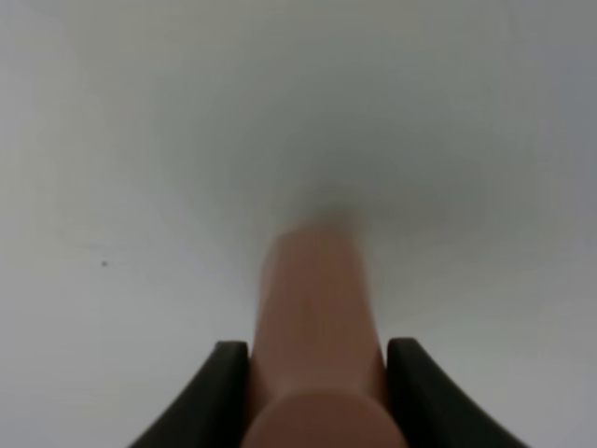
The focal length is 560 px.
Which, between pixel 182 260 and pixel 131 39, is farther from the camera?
pixel 182 260

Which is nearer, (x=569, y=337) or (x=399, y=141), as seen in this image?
(x=399, y=141)

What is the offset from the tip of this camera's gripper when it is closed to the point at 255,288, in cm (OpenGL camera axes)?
(-1.7, 1.2, -5.4)

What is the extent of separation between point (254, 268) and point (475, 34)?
9.0cm

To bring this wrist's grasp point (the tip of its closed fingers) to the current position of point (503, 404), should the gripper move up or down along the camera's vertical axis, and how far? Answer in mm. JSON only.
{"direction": "down", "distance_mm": 28}

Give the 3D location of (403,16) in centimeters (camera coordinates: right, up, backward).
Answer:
(2.8, 5.5, -14.7)

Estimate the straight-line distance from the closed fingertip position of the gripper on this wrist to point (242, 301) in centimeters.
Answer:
6.0

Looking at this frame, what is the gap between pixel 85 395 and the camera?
10.1 cm

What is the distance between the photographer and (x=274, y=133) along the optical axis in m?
0.157

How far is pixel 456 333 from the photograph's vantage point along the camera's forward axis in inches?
7.10

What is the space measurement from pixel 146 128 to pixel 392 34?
2.79 inches

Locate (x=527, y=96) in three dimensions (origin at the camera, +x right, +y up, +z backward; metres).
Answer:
(0.063, 0.036, -0.155)

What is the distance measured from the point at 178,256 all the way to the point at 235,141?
0.039 meters

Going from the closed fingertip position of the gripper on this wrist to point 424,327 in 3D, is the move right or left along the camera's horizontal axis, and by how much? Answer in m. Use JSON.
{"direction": "right", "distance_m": 0.036}

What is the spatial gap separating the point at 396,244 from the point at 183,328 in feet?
0.236

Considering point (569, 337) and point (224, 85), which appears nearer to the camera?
point (224, 85)

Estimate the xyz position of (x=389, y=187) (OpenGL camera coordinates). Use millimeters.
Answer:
(27, 12, -163)

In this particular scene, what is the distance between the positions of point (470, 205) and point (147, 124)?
0.312 feet

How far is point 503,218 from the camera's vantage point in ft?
0.548

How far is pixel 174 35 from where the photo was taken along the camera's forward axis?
14.8 centimetres

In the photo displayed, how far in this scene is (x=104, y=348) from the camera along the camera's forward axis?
180 millimetres

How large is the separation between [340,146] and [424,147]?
0.078 ft

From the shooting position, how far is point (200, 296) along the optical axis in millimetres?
174

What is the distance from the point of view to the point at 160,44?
14.8 centimetres

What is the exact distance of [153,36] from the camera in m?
0.148
